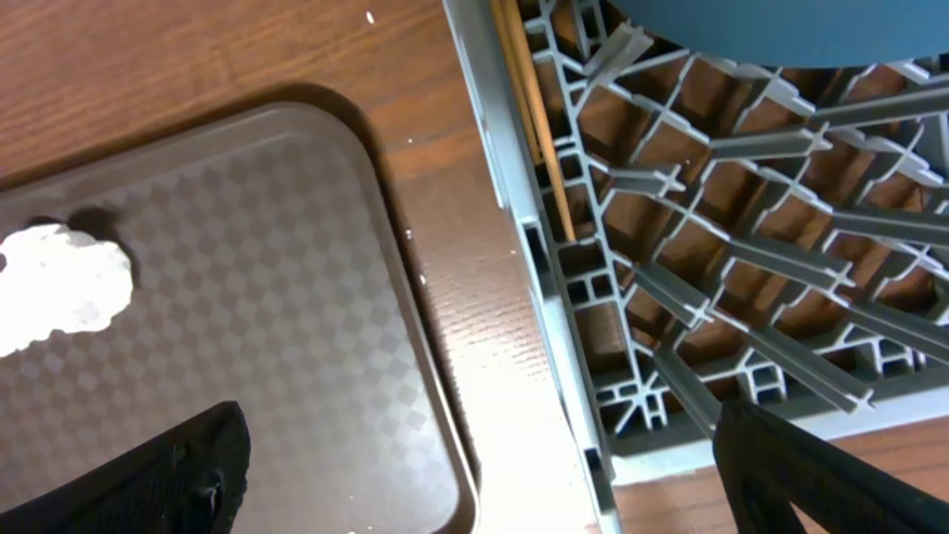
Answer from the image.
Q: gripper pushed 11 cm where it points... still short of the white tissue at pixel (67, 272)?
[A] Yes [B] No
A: [A]
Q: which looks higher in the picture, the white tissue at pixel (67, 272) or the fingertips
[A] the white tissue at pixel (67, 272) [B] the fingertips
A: [A]
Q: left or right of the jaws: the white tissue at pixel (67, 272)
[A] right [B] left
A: [B]
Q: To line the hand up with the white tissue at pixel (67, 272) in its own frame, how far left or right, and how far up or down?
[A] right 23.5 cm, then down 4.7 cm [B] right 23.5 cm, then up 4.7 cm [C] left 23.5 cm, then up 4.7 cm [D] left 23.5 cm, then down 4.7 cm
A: [D]
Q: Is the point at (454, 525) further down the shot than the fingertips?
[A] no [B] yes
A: [B]
